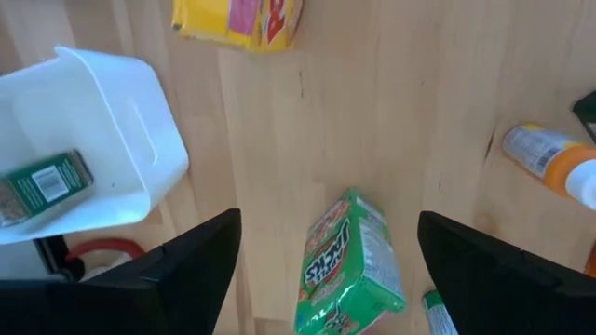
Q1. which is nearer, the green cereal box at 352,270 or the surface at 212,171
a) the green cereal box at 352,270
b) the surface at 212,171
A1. a)

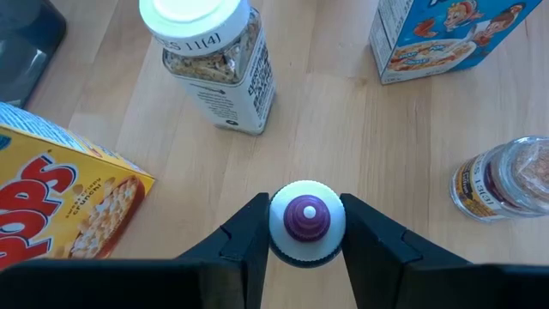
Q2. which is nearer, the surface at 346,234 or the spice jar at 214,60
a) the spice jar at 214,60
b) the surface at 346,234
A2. b)

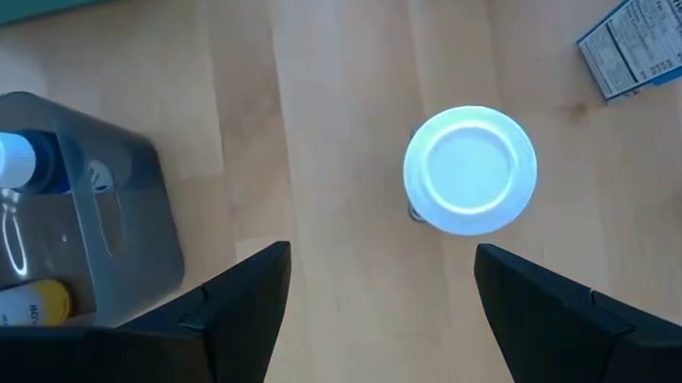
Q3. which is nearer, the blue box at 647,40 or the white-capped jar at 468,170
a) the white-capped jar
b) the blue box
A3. a)

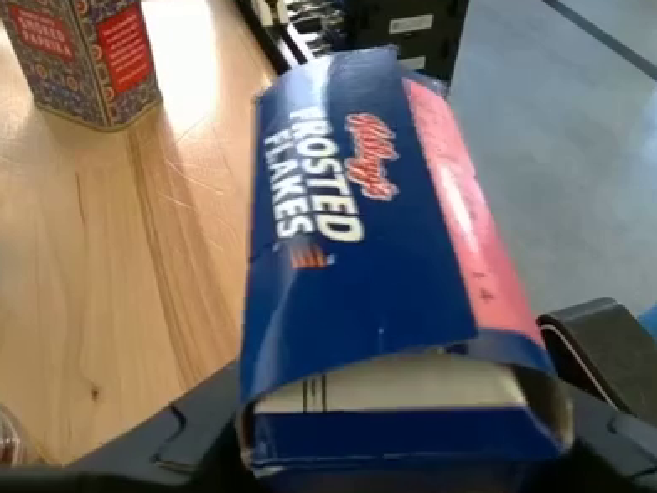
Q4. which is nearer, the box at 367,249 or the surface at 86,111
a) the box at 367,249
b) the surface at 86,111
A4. a)

